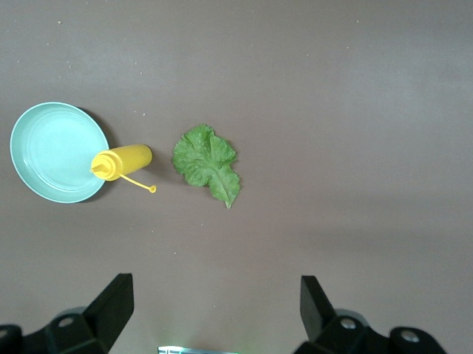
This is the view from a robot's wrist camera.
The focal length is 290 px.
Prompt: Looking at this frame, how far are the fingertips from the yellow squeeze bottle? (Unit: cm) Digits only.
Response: 32.9

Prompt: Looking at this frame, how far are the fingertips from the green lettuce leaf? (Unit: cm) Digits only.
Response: 40.8

